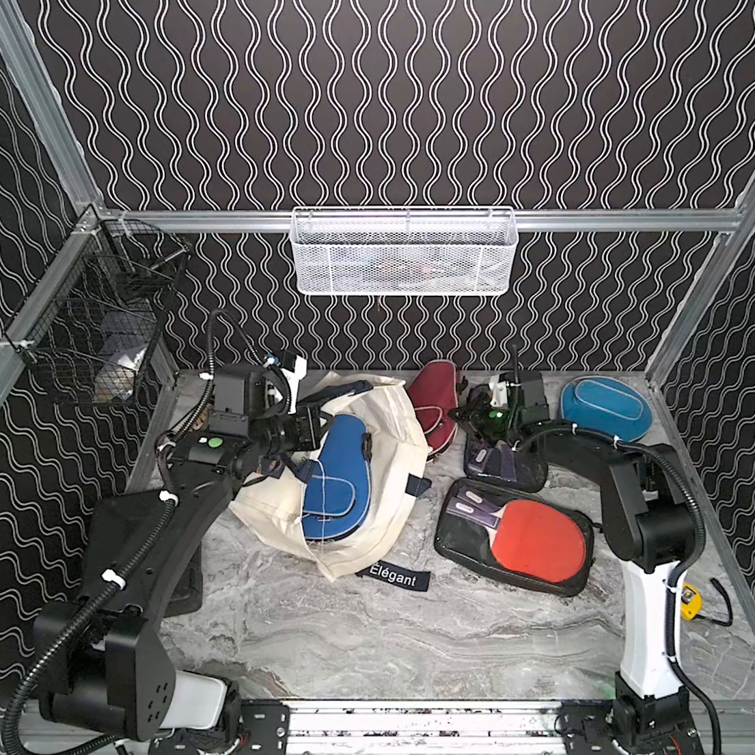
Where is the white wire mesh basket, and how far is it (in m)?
(402, 251), 1.298 m
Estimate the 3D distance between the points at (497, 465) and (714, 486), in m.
0.448
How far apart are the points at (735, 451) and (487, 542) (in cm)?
51.4
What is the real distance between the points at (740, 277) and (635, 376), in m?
0.311
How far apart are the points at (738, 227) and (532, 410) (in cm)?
53.9
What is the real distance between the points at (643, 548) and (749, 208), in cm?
72.1
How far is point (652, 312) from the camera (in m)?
1.134
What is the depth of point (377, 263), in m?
0.971
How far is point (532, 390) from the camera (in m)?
0.845
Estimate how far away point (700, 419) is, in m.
1.090
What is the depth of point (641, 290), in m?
1.090
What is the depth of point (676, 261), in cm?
103.5
